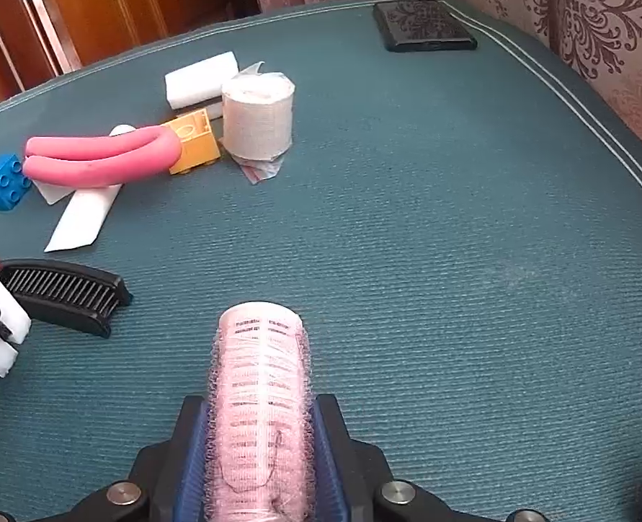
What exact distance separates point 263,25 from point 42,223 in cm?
34.9

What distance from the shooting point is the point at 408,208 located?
19.8cm

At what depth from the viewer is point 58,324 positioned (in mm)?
177

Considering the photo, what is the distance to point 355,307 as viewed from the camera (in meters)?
0.164

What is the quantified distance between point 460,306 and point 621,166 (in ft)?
0.484

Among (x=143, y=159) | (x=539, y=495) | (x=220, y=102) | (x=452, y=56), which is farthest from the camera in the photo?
(x=452, y=56)

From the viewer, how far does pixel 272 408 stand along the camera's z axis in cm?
10.1

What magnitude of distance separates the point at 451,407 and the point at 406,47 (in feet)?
0.983

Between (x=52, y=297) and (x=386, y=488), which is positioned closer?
(x=386, y=488)

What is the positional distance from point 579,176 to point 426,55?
0.180m

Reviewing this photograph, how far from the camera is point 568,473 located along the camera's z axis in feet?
0.355

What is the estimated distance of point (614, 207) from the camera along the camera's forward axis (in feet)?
0.596

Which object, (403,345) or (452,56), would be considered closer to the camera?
(403,345)

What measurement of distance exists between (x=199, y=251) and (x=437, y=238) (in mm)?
106

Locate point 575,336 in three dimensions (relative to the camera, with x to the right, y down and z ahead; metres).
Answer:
(0.093, 0.025, 0.140)

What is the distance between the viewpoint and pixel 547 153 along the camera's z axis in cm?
21.6

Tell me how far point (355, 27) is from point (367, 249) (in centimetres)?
31.8

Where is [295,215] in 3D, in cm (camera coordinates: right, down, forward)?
(-1.2, -2.1, 20.5)

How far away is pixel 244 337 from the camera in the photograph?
0.376 ft

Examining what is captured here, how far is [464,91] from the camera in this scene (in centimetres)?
27.2

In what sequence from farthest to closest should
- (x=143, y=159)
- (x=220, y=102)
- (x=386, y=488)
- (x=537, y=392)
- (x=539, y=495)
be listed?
(x=220, y=102), (x=143, y=159), (x=537, y=392), (x=539, y=495), (x=386, y=488)

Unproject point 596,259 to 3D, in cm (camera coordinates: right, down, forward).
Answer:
(11.8, -0.3, 16.2)

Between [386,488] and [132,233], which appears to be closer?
[386,488]
